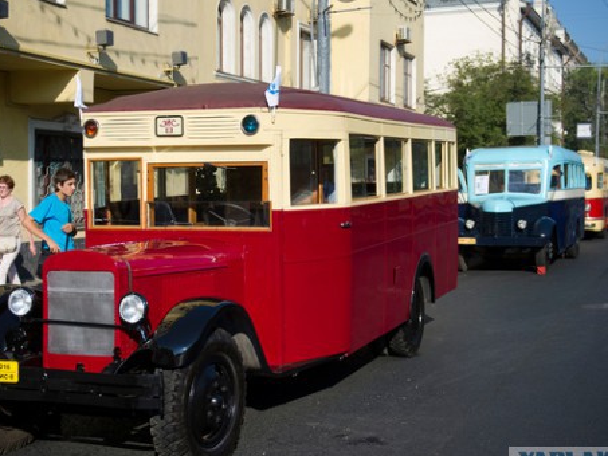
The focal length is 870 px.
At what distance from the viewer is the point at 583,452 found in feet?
18.6

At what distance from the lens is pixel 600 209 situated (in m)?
25.8

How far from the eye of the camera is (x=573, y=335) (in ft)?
32.5

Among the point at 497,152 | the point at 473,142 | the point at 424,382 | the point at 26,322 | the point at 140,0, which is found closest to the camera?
the point at 26,322

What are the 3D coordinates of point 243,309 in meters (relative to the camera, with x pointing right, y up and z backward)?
(-0.39, -0.53, -5.63)

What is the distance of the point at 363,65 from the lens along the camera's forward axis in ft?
76.0

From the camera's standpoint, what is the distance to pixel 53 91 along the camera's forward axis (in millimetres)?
12599

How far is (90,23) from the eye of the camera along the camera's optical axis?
13.1m

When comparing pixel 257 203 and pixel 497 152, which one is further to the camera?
pixel 497 152

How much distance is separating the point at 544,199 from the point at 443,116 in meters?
14.9

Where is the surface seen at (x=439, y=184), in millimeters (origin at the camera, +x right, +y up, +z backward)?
(1520, 490, -9688)

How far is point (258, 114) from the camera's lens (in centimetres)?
607

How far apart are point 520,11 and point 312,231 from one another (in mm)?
46103

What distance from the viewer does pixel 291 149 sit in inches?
244

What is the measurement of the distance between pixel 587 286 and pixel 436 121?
252 inches

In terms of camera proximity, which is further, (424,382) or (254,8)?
(254,8)

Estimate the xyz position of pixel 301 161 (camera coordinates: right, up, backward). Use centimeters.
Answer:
(-2, 49, -631)

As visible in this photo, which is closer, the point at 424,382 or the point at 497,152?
the point at 424,382

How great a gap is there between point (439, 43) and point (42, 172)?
121 feet

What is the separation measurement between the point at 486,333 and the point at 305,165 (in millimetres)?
4714

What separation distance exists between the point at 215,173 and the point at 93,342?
1.60 metres

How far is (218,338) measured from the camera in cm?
531

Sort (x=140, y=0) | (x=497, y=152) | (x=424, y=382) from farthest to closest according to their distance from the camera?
(x=497, y=152)
(x=140, y=0)
(x=424, y=382)
